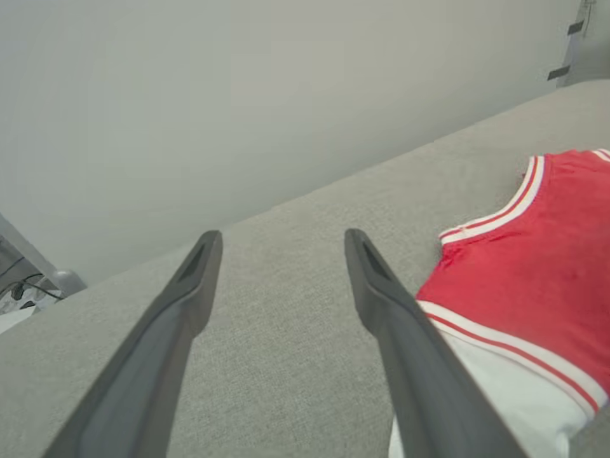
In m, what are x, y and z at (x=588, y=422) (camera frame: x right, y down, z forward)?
(0.165, 0.113, 0.192)

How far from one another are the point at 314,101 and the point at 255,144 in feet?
0.429

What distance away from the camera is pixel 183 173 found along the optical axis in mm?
537

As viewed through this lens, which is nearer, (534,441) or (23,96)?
(534,441)

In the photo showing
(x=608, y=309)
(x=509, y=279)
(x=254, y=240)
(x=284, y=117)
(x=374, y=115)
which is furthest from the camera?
(x=374, y=115)

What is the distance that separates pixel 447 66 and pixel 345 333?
0.586 m

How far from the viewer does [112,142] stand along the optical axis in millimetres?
459

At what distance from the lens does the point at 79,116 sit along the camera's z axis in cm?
41.8

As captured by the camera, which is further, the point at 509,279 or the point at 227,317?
the point at 227,317

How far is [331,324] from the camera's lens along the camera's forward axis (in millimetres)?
259

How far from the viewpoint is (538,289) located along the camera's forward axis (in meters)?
0.229

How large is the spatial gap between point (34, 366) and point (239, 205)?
0.415m

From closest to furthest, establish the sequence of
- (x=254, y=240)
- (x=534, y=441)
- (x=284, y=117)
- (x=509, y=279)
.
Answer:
1. (x=534, y=441)
2. (x=509, y=279)
3. (x=254, y=240)
4. (x=284, y=117)

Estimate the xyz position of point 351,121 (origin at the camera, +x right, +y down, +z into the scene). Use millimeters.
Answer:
(88, -208, 603)

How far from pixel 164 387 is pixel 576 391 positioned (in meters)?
0.224

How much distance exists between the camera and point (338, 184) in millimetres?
430

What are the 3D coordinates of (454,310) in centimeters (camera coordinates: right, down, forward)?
(10.8, 5.9, 23.8)

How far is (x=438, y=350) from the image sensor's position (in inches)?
2.60

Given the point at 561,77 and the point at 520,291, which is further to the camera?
the point at 561,77

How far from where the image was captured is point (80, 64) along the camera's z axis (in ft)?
1.254

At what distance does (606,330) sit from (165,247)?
0.629m

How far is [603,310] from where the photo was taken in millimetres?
206

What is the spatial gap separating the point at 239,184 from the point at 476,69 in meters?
0.528
